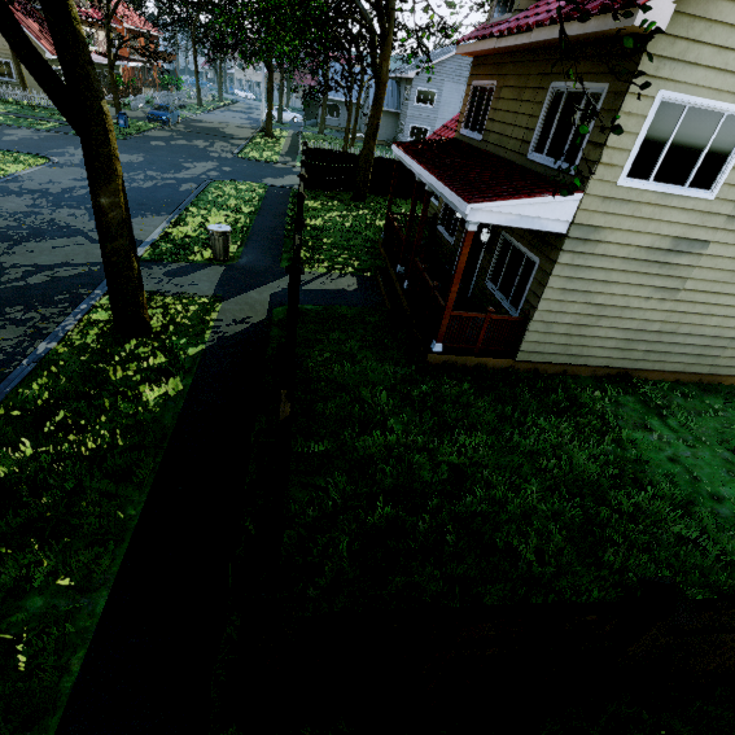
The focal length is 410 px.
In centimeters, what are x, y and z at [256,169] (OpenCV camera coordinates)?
(-678, -1205, 2505)

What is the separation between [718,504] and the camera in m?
6.86

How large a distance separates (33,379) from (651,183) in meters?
11.4

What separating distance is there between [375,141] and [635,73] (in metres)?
14.6

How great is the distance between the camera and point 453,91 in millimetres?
39024

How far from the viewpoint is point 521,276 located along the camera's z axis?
30.2 ft

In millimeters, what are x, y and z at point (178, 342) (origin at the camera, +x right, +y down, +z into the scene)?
(-3965, -521, 8644)

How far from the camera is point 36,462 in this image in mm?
5808

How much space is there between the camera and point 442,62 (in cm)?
3766

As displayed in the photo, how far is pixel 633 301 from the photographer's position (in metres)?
8.67

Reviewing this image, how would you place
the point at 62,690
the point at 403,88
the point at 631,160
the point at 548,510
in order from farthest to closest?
the point at 403,88
the point at 631,160
the point at 548,510
the point at 62,690

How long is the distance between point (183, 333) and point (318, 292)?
3944mm

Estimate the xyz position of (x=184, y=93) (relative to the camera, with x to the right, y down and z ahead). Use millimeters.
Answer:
(-23974, -35867, 53954)

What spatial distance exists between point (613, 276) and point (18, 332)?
1196 centimetres

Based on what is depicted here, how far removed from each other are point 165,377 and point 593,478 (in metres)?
7.52

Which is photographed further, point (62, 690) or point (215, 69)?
point (215, 69)

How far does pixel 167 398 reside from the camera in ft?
23.6

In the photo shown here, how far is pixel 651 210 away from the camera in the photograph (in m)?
7.59

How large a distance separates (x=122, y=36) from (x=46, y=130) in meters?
8.83

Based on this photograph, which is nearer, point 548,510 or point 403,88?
point 548,510

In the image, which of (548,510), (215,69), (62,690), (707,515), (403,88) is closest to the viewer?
(62,690)

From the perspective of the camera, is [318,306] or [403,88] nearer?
[318,306]

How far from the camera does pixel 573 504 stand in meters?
6.20
